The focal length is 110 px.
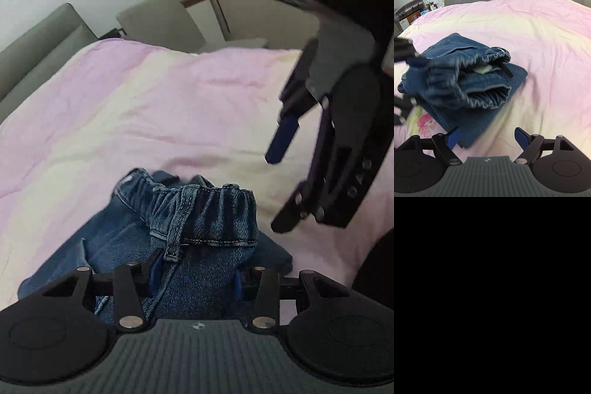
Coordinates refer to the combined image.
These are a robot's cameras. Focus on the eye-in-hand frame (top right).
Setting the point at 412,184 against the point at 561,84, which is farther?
the point at 561,84

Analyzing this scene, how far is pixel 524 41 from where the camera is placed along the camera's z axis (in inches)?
14.40

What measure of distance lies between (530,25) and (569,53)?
0.748 ft

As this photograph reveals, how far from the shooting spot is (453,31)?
494 mm

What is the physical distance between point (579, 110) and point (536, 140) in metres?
0.215

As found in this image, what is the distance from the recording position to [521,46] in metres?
0.350

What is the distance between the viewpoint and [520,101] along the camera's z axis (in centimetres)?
24.9

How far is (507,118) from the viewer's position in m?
0.234

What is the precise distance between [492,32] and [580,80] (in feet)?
1.228

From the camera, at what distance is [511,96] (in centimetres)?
24.7

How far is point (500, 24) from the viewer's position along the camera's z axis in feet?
1.485

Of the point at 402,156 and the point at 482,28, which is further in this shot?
the point at 482,28

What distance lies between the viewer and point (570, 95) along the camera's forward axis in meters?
0.236

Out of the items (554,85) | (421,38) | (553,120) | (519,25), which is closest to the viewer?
(553,120)

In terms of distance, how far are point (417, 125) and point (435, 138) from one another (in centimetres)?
22.5

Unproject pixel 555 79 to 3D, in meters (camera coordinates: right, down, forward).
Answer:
(0.164, -0.050, 0.264)

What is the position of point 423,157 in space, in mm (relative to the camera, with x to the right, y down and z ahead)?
(-41, 35, 53)
